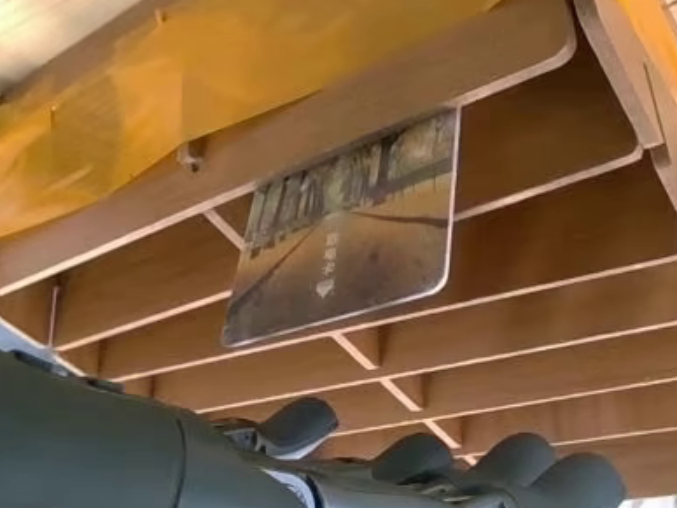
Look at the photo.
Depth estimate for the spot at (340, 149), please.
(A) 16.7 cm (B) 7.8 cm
A
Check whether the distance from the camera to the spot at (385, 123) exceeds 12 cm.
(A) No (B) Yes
B
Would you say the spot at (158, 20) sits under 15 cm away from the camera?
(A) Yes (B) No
B
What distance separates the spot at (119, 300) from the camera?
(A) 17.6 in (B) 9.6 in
B
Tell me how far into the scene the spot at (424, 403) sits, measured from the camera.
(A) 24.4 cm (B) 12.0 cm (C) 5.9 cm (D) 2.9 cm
A
